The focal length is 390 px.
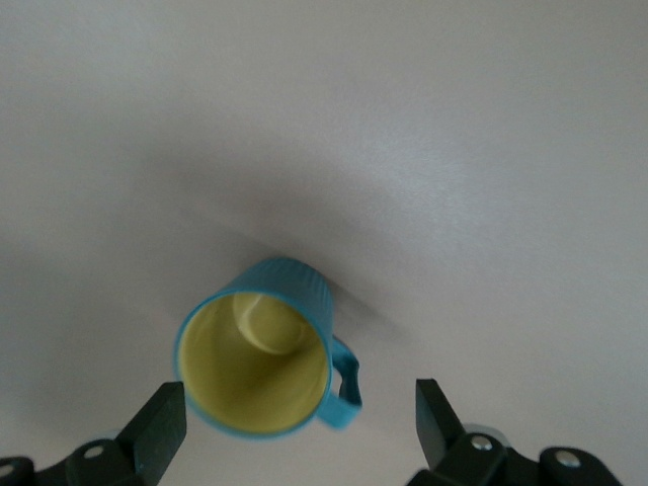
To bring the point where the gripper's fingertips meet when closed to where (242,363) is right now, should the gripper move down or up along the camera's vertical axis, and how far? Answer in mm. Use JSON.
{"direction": "down", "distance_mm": 20}

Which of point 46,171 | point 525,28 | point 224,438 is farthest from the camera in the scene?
point 224,438

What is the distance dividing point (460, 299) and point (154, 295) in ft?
0.727

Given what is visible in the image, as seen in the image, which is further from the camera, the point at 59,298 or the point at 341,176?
the point at 59,298

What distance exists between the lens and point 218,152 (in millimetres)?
269

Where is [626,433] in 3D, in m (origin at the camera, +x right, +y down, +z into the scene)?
(0.220, 0.139, 0.286)

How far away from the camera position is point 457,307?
0.278 metres

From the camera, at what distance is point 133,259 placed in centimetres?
28.4

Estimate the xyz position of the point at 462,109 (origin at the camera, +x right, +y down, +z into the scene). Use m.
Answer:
(0.089, -0.089, 0.257)

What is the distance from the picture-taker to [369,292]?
10.99 inches

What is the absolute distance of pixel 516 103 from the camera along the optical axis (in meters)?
0.255

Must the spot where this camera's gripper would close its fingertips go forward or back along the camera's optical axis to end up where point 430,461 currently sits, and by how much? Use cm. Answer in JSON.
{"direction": "back", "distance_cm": 3.7}

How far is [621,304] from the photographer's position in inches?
10.69

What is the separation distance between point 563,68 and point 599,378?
0.712 ft

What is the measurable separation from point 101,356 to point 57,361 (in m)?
0.037

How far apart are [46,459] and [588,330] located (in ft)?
1.407

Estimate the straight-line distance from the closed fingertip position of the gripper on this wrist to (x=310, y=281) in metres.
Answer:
0.090

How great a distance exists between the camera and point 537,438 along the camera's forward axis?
29.0cm

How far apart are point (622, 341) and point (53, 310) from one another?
417 millimetres

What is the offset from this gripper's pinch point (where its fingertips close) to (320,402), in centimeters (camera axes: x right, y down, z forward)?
(0.8, 2.4, 4.4)

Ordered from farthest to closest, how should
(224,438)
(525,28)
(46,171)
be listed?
(224,438), (46,171), (525,28)

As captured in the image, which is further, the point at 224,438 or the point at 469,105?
the point at 224,438

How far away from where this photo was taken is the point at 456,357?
0.930ft

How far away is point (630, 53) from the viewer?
24.7 centimetres

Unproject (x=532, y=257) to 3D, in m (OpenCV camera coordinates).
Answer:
(0.142, 0.009, 0.270)

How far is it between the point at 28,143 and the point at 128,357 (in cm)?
17.0
